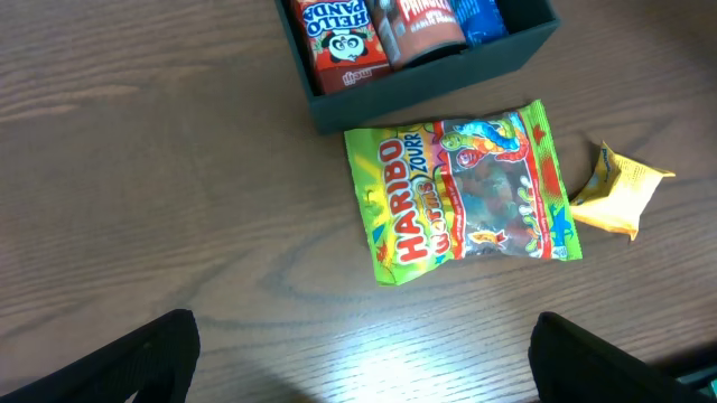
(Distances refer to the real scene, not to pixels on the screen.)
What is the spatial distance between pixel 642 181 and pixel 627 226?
0.040 meters

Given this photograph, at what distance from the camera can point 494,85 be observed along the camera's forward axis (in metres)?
0.345

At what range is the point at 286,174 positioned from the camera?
0.338 meters

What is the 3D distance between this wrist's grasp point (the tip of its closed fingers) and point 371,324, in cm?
23.8

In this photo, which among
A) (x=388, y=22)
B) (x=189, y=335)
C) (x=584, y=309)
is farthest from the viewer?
(x=584, y=309)

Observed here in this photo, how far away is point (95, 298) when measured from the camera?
1.071ft

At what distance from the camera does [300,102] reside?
0.346 metres

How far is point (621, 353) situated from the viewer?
0.071 metres

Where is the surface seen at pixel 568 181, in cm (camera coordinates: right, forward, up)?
(19.0, 33.3, 1.9)

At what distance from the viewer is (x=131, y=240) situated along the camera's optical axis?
332 mm

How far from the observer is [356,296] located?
324 mm

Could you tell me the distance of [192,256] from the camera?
0.330m

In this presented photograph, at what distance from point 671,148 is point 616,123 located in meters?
0.055

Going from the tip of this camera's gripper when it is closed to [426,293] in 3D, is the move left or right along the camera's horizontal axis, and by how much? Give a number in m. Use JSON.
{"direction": "right", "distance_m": 0.058}

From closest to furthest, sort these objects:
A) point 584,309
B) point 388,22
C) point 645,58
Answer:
point 388,22
point 584,309
point 645,58

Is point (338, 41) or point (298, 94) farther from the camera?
point (298, 94)

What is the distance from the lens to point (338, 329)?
1.052 feet

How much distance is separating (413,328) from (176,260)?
0.731ft

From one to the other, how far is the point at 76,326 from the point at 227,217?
166 millimetres

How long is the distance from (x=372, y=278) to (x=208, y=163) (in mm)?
185

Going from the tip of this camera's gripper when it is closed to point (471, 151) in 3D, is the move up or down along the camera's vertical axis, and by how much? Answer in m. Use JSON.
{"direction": "up", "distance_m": 0.077}

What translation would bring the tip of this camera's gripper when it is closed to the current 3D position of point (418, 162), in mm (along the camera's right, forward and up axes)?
(49, 213, 67)

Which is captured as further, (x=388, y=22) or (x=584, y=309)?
(x=584, y=309)

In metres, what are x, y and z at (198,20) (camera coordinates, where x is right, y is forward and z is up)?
(-0.162, 0.358, 0.180)

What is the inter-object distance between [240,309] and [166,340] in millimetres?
259

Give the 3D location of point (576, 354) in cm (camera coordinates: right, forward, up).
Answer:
(4.5, 7.5, -3.2)

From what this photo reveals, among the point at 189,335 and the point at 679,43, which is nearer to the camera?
the point at 189,335
